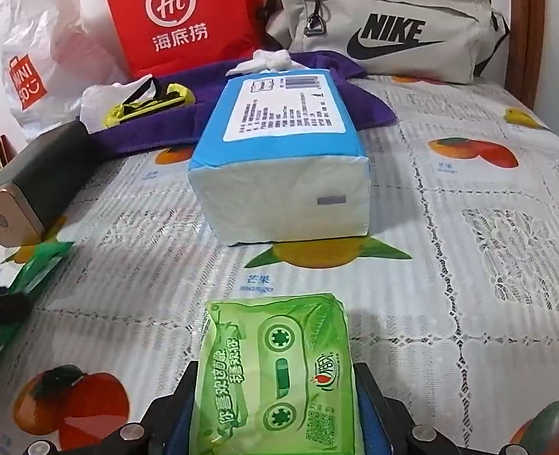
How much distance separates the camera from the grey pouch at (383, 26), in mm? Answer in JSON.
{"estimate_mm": 387}
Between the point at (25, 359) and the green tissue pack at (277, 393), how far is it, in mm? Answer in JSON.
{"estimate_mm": 168}
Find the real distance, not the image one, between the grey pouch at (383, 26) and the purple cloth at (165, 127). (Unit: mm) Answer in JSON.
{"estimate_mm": 330}
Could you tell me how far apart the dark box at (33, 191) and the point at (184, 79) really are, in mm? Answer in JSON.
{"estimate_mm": 306}
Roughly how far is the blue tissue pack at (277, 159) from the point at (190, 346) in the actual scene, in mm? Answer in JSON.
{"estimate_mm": 96}
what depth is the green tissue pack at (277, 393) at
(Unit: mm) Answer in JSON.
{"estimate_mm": 89}
